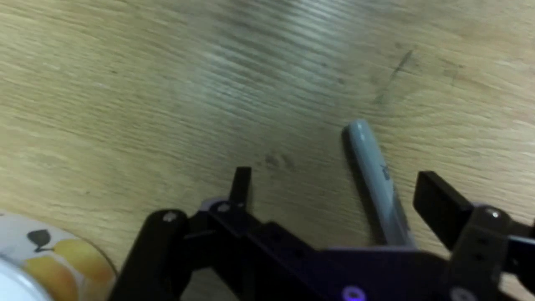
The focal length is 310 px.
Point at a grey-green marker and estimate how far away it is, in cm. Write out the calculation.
Position in the image: (365, 146)
Edges: (369, 190), (392, 181)
Size in pixels = √((392 − 369)² + (190 − 181)²) = 25 px
True size ≈ 1.4 cm
Depth = focal length × true size ÷ size in pixels = 310 × 1.4 ÷ 25 = 17.4 cm
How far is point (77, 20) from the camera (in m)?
0.187
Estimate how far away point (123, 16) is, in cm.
19.0
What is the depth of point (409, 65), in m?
0.201
